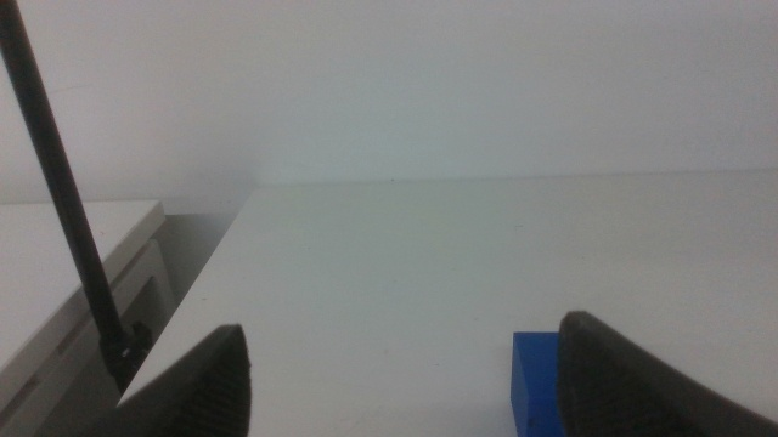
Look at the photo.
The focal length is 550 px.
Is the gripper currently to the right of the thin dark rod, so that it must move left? Yes.
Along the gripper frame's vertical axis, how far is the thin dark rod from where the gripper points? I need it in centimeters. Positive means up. +4.4
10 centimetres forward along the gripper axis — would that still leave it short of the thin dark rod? Yes.
